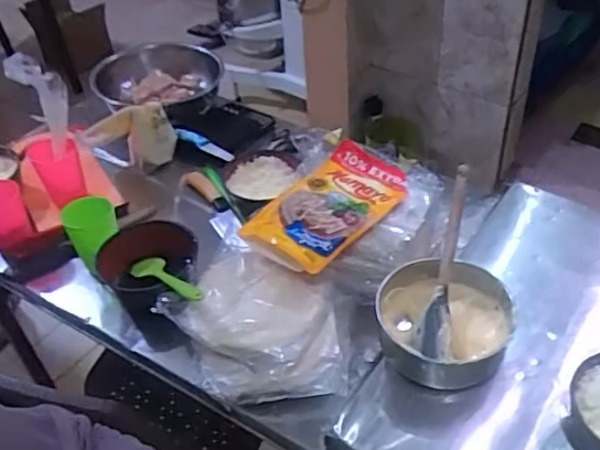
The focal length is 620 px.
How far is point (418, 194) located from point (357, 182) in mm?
94

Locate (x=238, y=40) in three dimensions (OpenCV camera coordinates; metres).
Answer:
(-0.211, -0.646, 2.229)

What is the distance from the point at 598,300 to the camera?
844 millimetres

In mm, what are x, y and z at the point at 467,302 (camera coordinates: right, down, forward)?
(228, 106, 830)

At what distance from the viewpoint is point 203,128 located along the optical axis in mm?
1239

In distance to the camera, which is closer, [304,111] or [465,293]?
[465,293]

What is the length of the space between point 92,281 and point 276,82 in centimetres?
141.7

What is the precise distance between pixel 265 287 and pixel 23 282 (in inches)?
15.31

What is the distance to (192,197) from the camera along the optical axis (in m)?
1.13

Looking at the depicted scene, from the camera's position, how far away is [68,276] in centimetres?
99.9

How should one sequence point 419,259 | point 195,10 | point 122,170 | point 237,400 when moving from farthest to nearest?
point 195,10, point 122,170, point 419,259, point 237,400

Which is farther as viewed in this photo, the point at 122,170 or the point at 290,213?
the point at 122,170

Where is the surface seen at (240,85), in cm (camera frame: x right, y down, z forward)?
(-21.1, -50.6, 230.8)

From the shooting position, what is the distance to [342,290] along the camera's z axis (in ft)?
2.97

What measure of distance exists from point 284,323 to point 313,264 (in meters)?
0.09

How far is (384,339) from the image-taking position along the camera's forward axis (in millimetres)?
812

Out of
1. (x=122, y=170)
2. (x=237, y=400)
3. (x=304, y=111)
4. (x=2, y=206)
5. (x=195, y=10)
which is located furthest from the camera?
(x=195, y=10)

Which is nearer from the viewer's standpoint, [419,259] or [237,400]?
[237,400]

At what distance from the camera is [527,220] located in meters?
0.97

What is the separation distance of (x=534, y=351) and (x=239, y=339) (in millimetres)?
384

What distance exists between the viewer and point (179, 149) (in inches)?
47.02

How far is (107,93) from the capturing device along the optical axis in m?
1.26

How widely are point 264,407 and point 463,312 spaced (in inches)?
11.43
